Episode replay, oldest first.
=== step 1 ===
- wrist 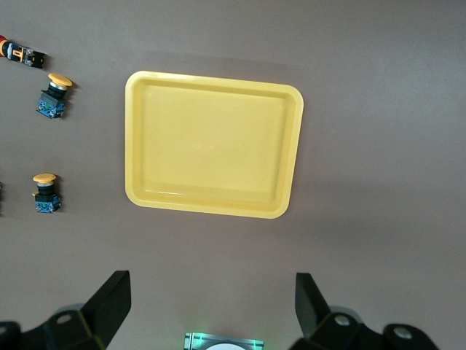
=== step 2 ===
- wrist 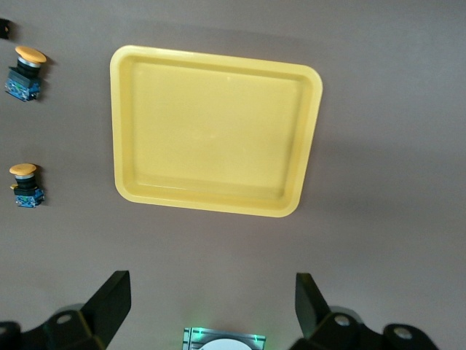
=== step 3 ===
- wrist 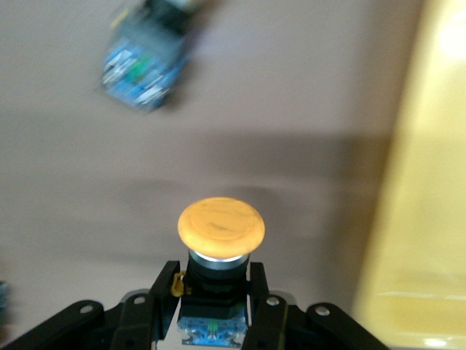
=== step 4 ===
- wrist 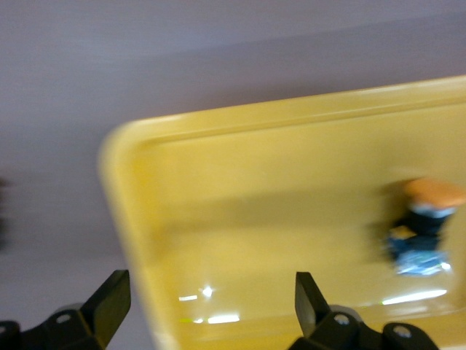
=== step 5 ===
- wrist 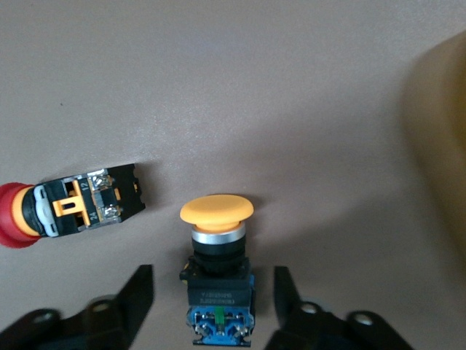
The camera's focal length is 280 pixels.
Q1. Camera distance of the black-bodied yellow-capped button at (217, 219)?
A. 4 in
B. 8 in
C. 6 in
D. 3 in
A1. C

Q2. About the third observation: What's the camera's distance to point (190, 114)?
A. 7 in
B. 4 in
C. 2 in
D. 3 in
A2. A

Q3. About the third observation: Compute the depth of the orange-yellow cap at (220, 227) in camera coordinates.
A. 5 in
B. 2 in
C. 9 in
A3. A

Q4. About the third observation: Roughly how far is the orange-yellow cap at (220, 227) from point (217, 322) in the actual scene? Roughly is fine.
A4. 2 in.

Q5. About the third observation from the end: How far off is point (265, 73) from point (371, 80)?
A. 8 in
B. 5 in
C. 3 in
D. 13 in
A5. C

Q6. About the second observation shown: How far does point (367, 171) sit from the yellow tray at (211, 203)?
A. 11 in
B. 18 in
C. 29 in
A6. A

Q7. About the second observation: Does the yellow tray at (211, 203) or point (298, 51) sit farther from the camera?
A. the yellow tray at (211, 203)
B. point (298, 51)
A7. A

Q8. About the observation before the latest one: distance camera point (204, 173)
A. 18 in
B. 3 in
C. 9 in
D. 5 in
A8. C

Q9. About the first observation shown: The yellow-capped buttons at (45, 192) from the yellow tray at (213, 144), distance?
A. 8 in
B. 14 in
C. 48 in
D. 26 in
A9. B

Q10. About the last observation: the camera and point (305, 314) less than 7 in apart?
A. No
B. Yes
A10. B

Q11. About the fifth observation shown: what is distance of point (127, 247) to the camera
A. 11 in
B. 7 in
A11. B

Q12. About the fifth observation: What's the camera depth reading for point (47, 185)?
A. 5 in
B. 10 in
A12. A

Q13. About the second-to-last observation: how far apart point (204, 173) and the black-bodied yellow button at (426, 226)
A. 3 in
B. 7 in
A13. B

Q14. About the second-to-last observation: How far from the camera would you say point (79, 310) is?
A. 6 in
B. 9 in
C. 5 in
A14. C

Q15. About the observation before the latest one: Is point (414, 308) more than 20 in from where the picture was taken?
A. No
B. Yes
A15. A

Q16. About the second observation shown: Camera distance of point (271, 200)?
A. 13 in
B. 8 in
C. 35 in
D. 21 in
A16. D

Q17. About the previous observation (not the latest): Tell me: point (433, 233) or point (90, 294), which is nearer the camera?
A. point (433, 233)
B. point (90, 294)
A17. A

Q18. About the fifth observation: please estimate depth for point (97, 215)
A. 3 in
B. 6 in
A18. B

